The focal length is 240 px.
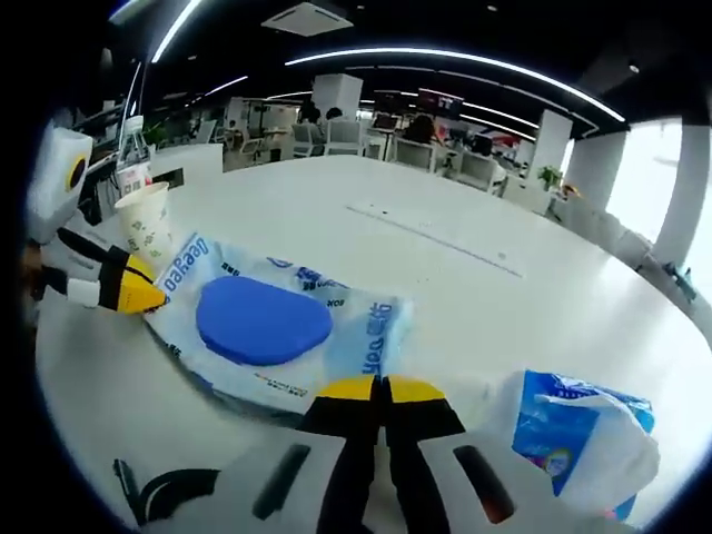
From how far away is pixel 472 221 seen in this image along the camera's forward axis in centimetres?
44.1

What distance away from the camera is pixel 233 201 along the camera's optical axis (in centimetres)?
36.2

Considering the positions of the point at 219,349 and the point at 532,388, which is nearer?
the point at 532,388

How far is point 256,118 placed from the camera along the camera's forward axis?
12.038 feet

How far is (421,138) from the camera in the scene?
244.9 cm

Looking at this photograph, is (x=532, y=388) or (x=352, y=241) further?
(x=352, y=241)

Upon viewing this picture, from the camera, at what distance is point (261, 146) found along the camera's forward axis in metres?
3.296

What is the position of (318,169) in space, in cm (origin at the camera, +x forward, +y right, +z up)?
(64.7, -16.5, 30.7)

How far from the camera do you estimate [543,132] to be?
3000 millimetres

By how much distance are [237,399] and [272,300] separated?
0.253 feet

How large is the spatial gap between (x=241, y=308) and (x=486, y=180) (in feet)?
9.032

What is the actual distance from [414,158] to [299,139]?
1.759 m

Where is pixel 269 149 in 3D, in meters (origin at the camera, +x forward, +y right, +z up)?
(3.305, -1.748, 2.061)

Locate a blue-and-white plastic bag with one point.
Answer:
(579,434)

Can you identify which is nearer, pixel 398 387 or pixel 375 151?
pixel 398 387

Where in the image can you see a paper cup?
[145, 221]

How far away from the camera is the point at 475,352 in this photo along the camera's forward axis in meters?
0.169

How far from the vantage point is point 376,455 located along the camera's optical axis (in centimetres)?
9.7

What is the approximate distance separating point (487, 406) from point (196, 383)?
0.193 metres
